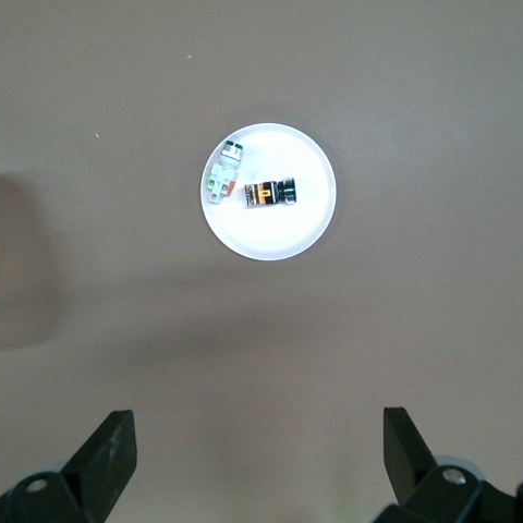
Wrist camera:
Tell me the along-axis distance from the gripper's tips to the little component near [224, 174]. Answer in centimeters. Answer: Estimated 41 cm.
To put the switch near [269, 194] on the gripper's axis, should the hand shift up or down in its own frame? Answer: Move up.
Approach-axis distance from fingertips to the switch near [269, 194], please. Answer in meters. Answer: Something like 0.41 m.
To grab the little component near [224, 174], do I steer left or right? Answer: Left for the little component near [224, 174].
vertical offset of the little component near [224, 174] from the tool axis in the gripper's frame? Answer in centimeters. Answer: It's 13 cm up.
